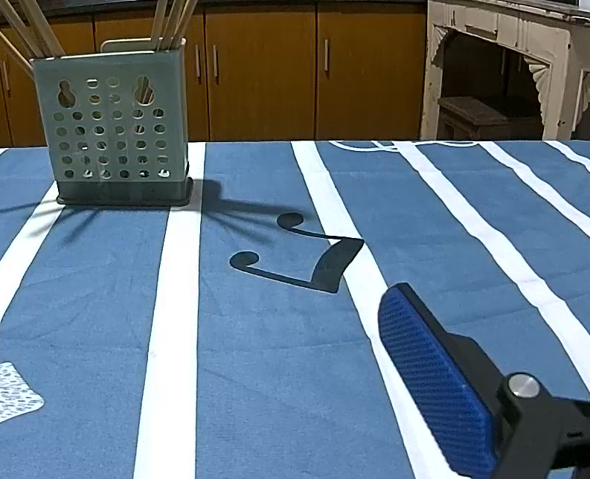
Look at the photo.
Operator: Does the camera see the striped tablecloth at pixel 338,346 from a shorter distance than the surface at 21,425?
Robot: No
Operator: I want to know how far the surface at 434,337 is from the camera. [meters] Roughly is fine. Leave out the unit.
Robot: 0.10
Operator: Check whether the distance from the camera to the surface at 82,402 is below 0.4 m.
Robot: Yes
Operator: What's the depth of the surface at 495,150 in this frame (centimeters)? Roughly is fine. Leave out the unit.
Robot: 57
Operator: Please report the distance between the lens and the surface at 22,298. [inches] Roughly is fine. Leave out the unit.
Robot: 11
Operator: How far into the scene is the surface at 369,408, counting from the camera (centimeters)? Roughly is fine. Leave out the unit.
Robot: 24
